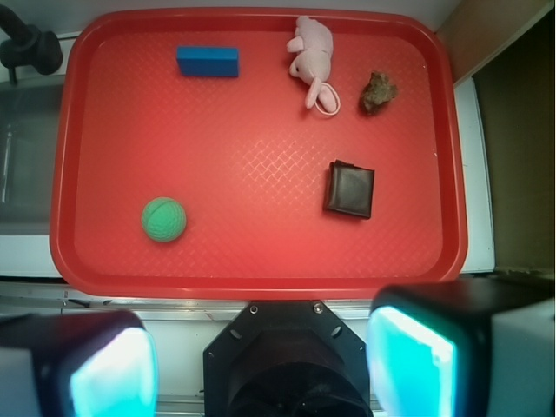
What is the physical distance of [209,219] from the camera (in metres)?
0.296

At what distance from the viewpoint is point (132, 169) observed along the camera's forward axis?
0.979 ft

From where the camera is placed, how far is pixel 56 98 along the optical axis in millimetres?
307

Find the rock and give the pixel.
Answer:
(380,93)

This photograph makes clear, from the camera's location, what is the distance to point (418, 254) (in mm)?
298

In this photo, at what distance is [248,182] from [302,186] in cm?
5.7

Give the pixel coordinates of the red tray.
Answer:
(261, 281)

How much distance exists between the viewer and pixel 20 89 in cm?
30.7

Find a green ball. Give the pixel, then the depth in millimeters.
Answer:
(162, 219), 266 millimeters

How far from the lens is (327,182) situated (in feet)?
0.976

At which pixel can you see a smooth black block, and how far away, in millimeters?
(349, 188), 288 millimeters

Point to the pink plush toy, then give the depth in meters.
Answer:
(312,60), 0.295 meters

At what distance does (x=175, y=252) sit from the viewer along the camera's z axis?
0.292m

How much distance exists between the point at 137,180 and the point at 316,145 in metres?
0.193

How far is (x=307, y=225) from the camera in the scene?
299 millimetres

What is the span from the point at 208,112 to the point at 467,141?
0.979ft

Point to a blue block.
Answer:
(208,62)

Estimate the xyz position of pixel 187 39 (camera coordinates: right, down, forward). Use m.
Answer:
(-0.087, -0.195, 0.313)

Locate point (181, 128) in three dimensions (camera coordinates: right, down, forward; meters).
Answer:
(-0.088, -0.090, 0.303)

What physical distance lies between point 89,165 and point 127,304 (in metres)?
0.151
